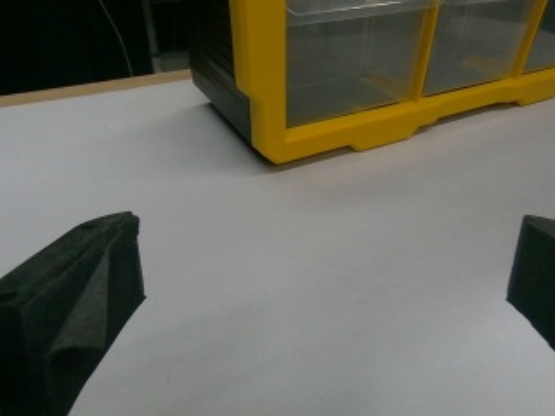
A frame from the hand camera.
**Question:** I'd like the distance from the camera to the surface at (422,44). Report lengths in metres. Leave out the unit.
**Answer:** 0.268

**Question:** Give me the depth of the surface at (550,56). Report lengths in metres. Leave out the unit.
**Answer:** 0.349

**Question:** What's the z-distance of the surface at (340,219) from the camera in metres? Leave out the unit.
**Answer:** 0.220

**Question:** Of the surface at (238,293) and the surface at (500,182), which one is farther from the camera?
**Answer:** surface at (500,182)

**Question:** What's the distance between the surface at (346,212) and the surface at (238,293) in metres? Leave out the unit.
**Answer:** 0.086

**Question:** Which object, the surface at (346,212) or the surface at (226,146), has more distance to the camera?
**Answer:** surface at (226,146)

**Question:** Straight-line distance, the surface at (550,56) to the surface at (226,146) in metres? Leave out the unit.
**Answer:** 0.320

